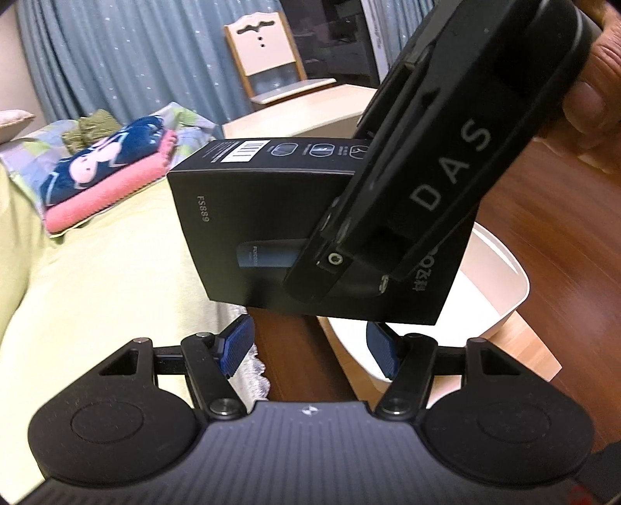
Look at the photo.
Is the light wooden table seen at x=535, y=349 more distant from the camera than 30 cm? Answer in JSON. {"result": true}
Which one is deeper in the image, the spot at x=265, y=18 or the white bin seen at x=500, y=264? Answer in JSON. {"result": "spot at x=265, y=18"}
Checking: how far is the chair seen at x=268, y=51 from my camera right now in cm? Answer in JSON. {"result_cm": 140.9}
